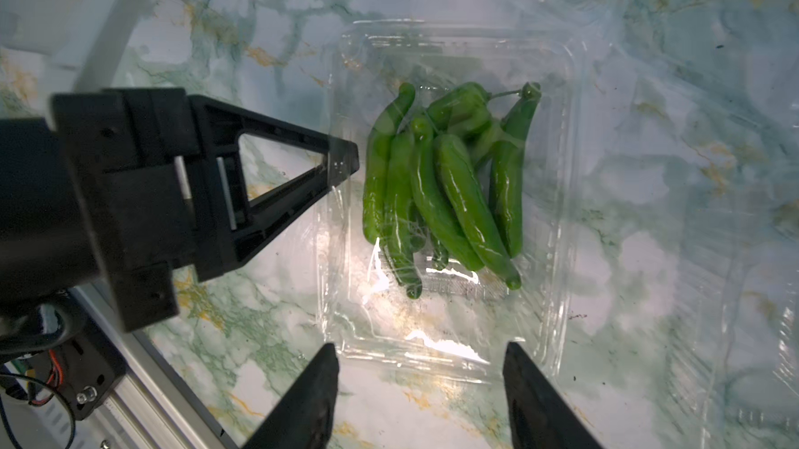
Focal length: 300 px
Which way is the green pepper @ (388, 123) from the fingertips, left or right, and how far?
1.5 centimetres left to line up with the green pepper @ (388, 123).
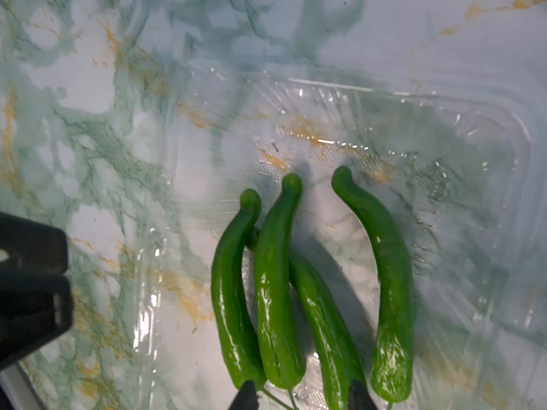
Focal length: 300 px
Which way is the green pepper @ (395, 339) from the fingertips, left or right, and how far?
4.6 centimetres right to line up with the green pepper @ (395, 339).
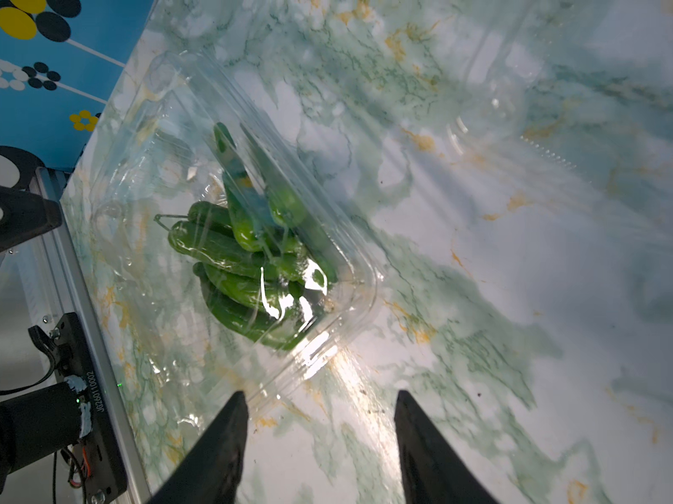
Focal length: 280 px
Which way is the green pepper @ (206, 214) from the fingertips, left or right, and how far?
7.4 centimetres left to line up with the green pepper @ (206, 214).
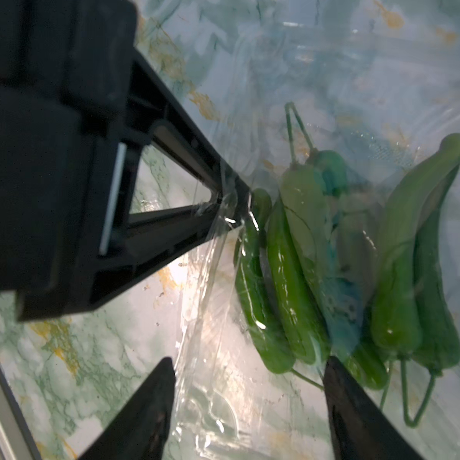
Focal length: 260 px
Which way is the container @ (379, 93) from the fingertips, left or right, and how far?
8.1 centimetres right to line up with the container @ (379, 93).
